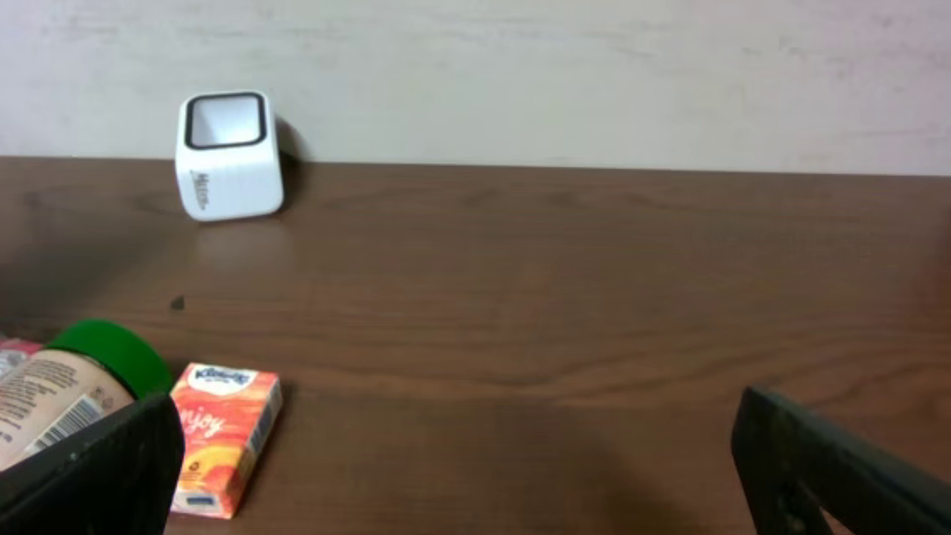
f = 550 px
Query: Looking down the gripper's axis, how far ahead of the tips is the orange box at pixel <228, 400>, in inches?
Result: 5.8 in
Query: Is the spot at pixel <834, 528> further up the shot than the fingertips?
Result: No
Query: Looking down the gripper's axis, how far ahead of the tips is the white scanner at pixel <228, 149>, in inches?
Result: 15.7 in
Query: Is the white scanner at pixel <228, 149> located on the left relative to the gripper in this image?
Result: Yes
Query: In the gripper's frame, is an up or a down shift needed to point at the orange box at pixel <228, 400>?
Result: Down
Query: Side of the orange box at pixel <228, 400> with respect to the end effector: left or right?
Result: Left
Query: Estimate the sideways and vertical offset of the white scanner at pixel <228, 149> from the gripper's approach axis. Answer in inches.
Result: 7.8 in to the left, 2.2 in down
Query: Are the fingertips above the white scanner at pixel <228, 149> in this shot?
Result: No
